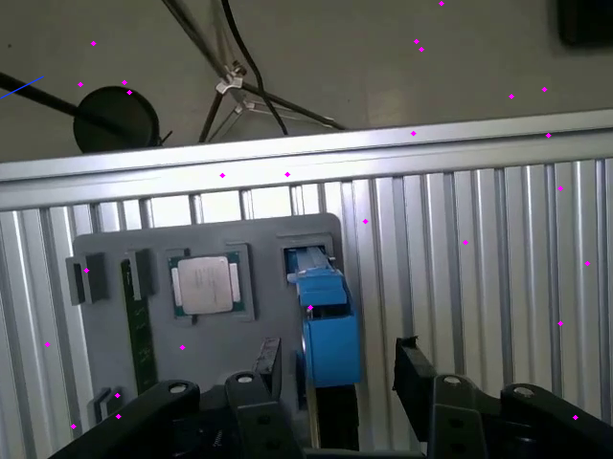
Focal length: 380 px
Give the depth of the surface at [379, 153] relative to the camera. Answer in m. About 0.292 metres.
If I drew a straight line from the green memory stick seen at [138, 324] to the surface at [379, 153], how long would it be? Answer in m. About 0.223 metres.
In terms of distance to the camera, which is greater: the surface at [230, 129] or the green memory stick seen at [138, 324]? The surface at [230, 129].
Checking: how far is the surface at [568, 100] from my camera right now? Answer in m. About 1.086 metres.
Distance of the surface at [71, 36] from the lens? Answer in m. About 1.058 metres.
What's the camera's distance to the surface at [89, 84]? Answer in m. About 1.072 metres.
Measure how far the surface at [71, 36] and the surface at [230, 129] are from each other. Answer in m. About 0.534 metres.
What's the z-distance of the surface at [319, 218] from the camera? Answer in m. About 0.287 metres.
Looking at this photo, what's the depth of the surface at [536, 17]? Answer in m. About 1.067 metres.
